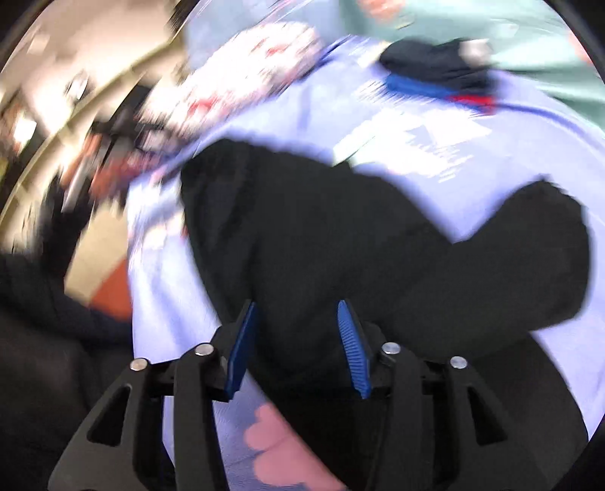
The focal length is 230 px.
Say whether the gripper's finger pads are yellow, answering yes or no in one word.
No

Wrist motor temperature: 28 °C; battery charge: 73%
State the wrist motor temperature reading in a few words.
28 °C

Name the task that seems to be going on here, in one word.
Folding

When you look at this picture and think about how far things are from the camera, which would you say is nearer, the spot at pixel 207,139 or the spot at pixel 340,234?
The spot at pixel 340,234.

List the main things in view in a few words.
Black garment, folded dark clothes, patterned bedding, gripper

